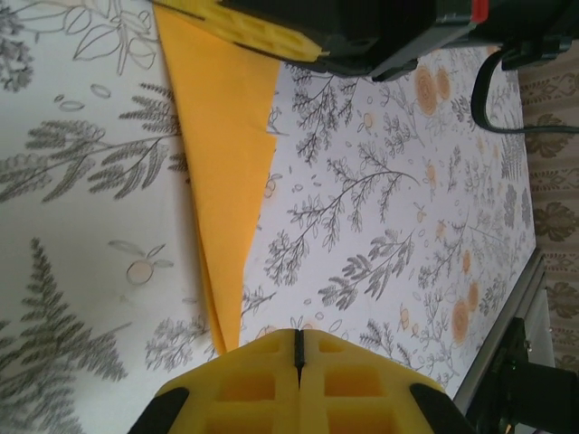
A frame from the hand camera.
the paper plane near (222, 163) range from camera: 0.136 m.
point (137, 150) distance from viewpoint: 0.116 m.
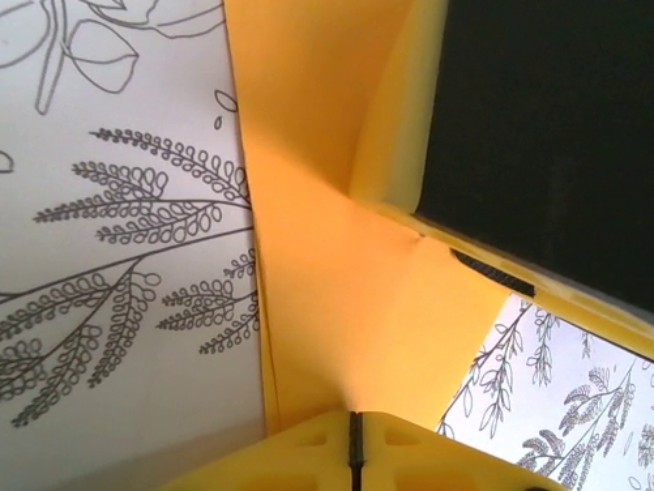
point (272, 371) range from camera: 0.089 m.
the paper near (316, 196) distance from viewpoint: 0.094 m.
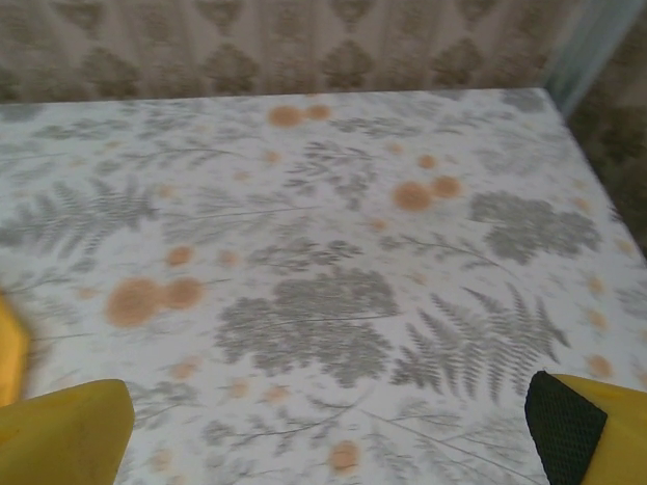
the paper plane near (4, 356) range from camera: 0.303 m.
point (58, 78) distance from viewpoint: 0.470 m.
